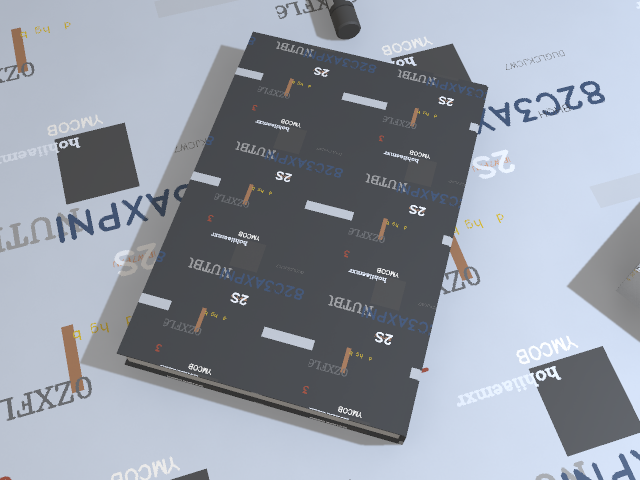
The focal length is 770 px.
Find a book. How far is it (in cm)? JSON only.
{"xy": [313, 237], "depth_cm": 37.1}
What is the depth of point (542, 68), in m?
0.440
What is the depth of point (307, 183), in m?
0.384
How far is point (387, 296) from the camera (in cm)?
35.7
